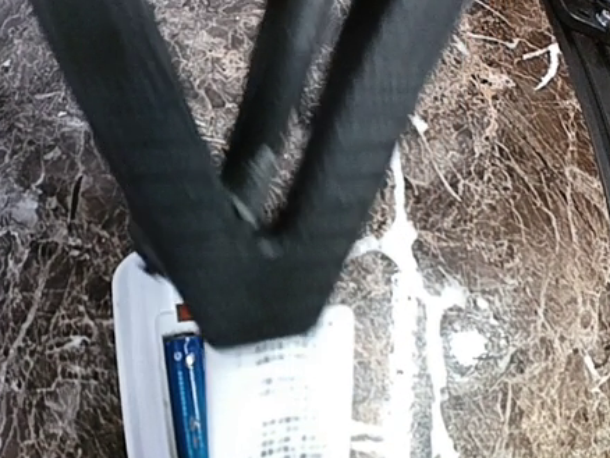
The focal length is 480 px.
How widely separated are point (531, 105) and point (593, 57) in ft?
0.306

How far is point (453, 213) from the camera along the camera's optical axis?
0.587 feet

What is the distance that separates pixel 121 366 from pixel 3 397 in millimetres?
44

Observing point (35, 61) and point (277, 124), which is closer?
point (277, 124)

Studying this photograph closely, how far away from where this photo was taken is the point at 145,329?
12.1 centimetres

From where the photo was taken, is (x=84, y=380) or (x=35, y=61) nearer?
(x=84, y=380)

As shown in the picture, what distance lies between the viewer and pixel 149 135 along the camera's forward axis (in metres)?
0.044

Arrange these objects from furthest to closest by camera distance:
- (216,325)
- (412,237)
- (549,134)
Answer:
(549,134), (412,237), (216,325)

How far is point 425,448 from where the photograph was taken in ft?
0.455

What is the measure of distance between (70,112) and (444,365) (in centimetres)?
16.6

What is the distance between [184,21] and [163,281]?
0.131 meters

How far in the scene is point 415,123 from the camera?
0.195 m

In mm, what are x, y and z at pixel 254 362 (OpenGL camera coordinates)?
(-7, -20, -69)

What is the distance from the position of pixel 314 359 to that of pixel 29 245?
0.117 metres

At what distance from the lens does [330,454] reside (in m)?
0.072

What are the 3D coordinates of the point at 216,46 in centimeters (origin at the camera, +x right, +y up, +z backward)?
(-3.7, 7.9, -19.4)

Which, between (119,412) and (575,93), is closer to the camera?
(119,412)

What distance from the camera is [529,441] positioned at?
0.477ft

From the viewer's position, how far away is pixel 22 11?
18.6cm

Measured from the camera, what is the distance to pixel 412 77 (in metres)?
0.051

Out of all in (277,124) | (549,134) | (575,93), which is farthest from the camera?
(575,93)

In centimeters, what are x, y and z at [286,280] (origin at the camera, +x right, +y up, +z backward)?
(-0.2, -0.6, -5.7)

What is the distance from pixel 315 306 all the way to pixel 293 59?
0.159ft
